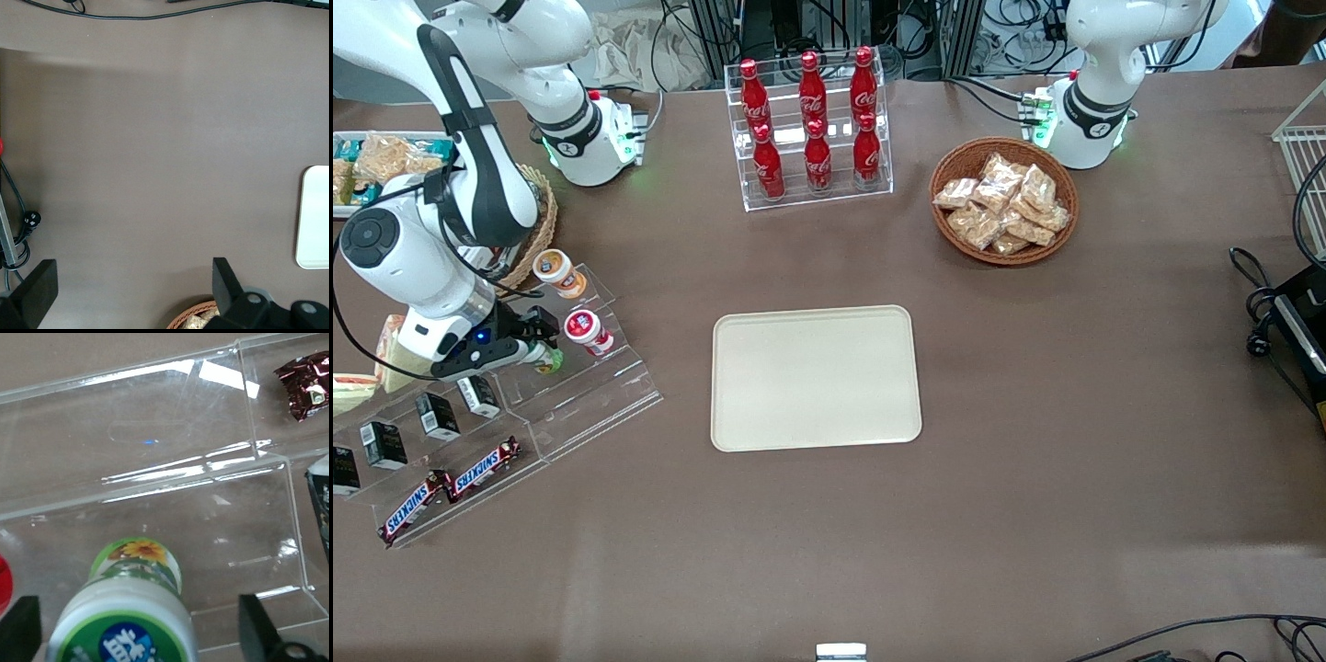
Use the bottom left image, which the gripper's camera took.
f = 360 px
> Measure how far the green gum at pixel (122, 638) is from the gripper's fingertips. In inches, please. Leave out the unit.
1.3
